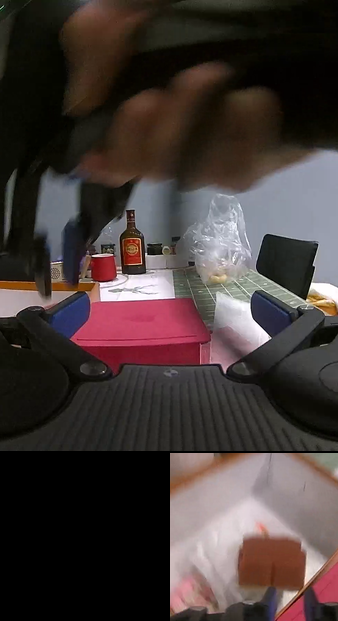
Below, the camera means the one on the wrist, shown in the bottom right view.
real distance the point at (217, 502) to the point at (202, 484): 6.4 cm.
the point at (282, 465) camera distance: 40.5 cm.
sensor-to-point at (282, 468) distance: 40.8 cm.
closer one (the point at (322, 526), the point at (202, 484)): The point at (202, 484).
